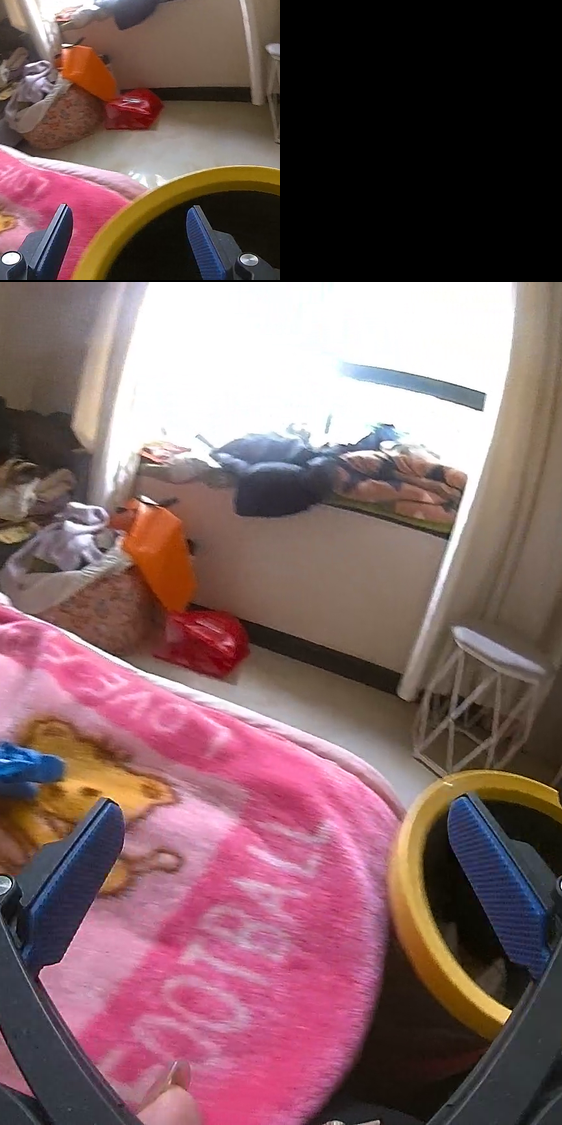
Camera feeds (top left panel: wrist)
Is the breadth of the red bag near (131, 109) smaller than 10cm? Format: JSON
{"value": false}

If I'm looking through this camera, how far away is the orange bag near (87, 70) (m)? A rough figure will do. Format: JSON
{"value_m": 1.45}

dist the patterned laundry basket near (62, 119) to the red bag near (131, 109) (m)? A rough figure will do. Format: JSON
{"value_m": 0.43}

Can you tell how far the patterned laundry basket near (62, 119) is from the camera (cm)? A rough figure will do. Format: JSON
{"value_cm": 146}

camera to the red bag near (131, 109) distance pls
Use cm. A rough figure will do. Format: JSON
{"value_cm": 146}

